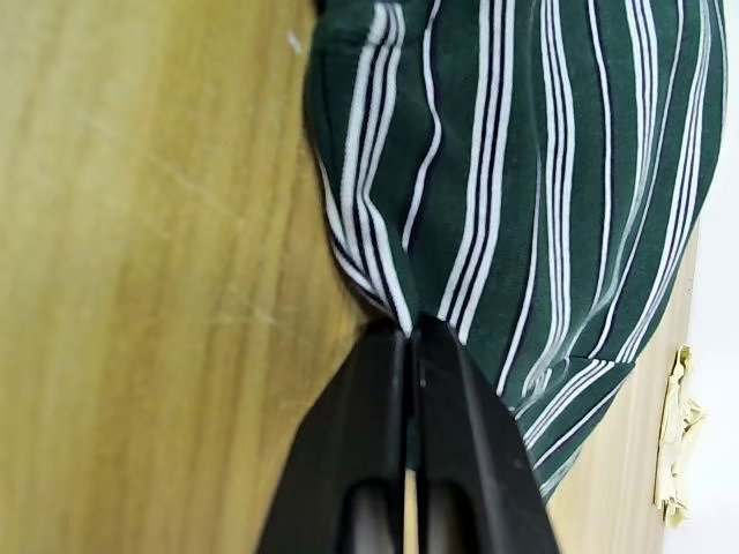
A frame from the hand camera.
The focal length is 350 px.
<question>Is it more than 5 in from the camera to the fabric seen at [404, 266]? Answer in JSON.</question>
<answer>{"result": false}</answer>
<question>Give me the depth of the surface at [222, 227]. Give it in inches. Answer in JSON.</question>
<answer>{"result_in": 3.0}</answer>
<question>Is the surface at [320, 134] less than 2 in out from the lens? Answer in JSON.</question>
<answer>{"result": false}</answer>
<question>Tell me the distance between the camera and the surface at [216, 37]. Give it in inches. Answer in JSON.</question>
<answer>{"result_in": 2.8}</answer>
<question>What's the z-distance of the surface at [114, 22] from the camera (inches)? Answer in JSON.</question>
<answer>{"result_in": 2.5}</answer>
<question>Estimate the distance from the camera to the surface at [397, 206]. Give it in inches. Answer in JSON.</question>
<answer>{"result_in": 3.7}</answer>
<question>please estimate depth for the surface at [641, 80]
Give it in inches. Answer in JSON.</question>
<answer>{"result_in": 5.9}</answer>
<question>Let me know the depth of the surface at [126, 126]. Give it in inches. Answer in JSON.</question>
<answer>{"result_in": 2.6}</answer>
